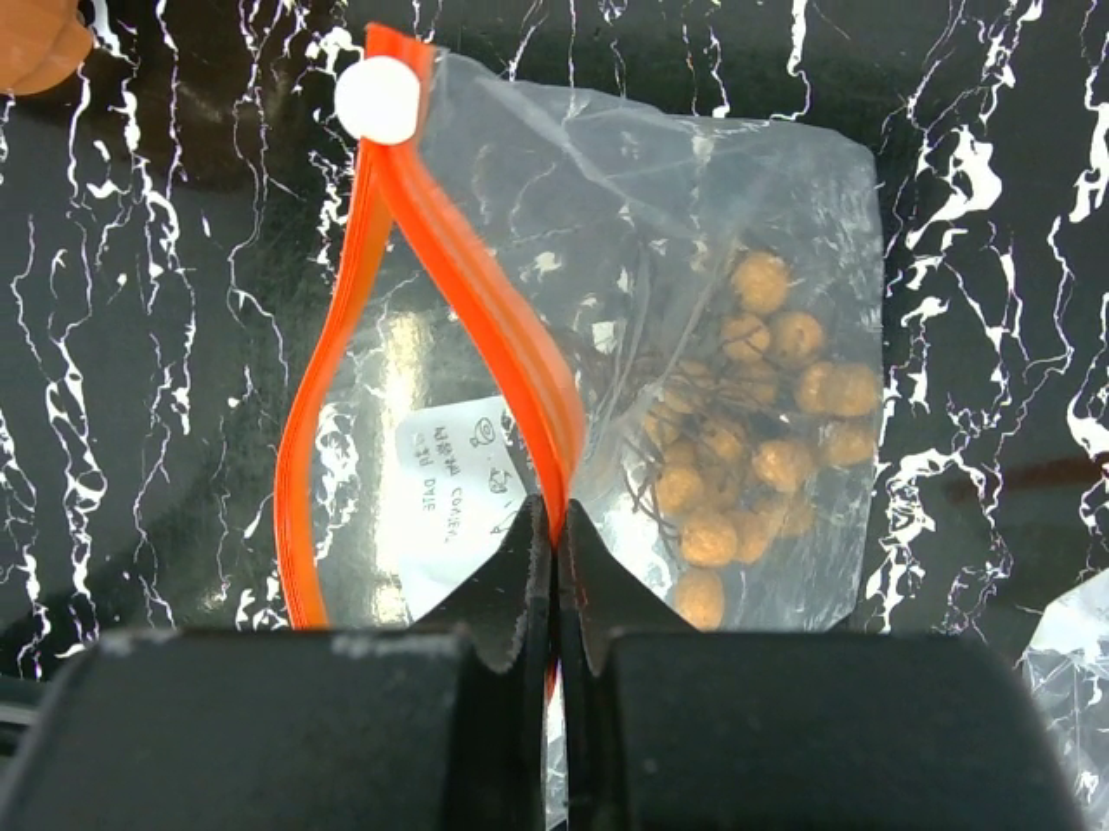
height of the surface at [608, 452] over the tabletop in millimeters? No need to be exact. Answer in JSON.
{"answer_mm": 18}
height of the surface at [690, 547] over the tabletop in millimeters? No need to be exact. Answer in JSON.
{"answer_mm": 18}
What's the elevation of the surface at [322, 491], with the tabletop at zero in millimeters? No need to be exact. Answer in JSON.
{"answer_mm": 0}
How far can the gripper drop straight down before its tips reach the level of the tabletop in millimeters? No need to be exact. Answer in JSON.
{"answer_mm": 210}
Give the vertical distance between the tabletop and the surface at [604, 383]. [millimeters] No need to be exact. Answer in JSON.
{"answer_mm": 16}
